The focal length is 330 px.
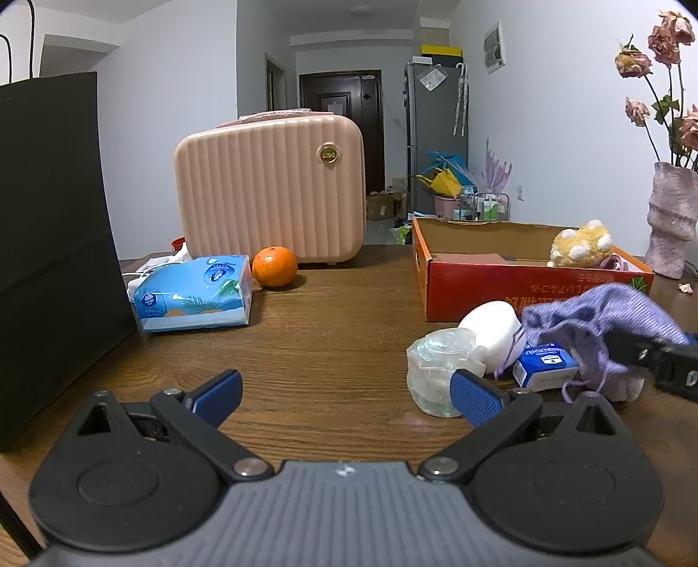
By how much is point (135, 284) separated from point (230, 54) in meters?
2.63

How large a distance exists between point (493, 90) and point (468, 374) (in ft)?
8.13

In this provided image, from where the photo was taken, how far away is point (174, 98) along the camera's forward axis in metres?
2.20

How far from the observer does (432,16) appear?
100.84 inches

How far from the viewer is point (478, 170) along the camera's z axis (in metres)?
2.44

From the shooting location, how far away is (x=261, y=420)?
22.7cm

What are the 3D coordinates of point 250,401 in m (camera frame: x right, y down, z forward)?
(-0.079, 0.089, 0.247)

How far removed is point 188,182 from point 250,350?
1.028 ft

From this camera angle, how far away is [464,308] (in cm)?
33.7

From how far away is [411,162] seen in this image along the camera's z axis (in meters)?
2.79

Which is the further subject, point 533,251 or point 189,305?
point 533,251

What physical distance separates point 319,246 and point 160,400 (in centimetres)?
42.2

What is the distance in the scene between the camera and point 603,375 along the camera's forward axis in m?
0.16

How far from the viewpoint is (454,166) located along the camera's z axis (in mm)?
2222

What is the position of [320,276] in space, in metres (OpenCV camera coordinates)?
(-0.040, -0.023, 0.487)

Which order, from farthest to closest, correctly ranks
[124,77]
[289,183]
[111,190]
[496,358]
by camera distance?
[111,190]
[124,77]
[289,183]
[496,358]

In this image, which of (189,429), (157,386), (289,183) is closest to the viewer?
(189,429)

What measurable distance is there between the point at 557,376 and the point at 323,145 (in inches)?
15.86

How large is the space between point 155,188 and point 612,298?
3234mm

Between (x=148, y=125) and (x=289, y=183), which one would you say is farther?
(x=148, y=125)

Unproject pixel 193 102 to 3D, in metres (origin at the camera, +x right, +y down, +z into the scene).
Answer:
(-1.314, -1.616, 2.223)

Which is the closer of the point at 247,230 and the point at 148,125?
the point at 247,230

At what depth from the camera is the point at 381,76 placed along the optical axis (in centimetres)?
383.7
